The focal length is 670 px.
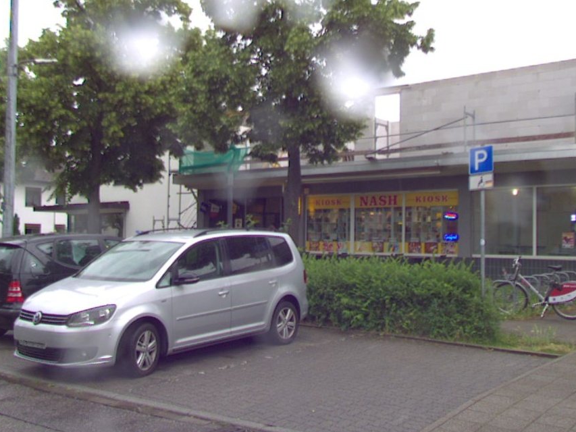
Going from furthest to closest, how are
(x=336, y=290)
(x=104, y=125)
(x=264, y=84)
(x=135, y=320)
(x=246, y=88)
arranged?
(x=104, y=125) → (x=264, y=84) → (x=246, y=88) → (x=336, y=290) → (x=135, y=320)

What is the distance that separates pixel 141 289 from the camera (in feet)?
24.9

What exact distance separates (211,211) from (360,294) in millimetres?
17610

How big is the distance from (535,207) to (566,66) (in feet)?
13.0

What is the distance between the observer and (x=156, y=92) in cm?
2159

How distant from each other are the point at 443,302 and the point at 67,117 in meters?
14.2

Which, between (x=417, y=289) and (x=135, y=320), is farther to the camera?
(x=417, y=289)

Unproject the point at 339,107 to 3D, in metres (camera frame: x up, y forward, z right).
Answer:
(2.40, 15.41, 1.18)

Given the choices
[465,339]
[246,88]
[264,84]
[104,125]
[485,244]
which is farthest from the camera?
[104,125]

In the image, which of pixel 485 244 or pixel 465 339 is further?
pixel 485 244

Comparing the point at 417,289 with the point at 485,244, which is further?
the point at 485,244

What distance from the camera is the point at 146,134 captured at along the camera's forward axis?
2376cm

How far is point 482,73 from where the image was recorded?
20672 millimetres

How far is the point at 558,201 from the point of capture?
23057 millimetres

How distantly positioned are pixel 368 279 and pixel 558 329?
326 centimetres

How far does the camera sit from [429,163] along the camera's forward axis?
2044 centimetres

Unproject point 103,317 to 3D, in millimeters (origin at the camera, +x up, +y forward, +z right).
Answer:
(-1083, 7305, -2024)

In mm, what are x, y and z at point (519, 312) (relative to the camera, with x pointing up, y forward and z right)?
(-1728, 12572, 4249)

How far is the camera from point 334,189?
79.7 ft

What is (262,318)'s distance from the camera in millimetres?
9180

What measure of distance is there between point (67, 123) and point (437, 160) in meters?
11.3

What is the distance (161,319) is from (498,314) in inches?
204

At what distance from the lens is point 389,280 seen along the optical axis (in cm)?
1073
